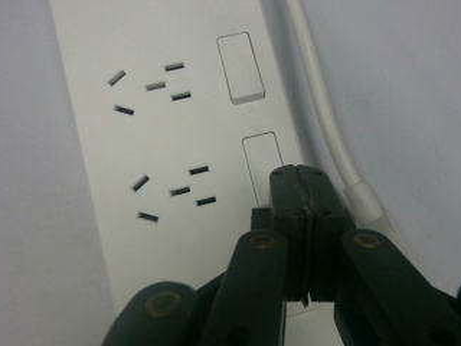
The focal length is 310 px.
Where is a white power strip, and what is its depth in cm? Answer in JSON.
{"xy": [186, 129], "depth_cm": 12.5}
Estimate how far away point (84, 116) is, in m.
0.123
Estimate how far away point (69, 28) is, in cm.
12.6
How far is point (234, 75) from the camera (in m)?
0.127
